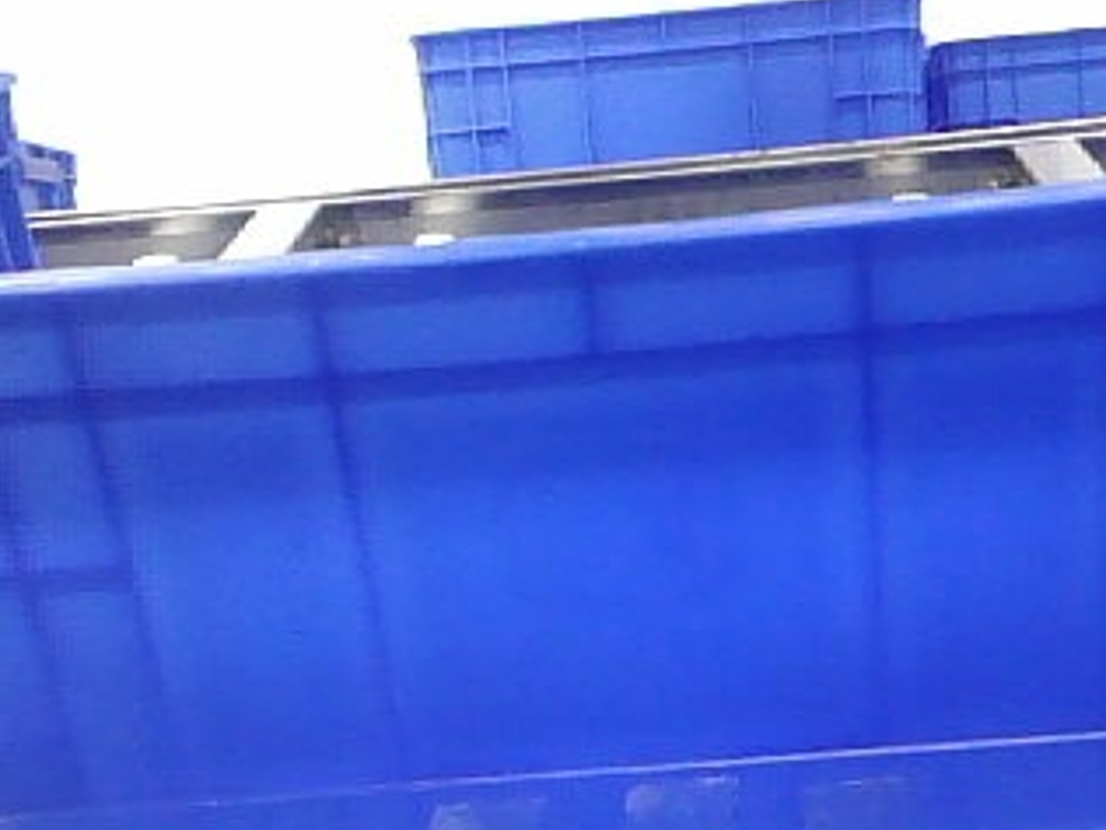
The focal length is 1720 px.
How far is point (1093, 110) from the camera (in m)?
1.81
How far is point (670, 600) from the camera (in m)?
0.47
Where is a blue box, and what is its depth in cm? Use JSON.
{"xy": [824, 68], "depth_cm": 147.1}
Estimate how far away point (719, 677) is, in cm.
48.5
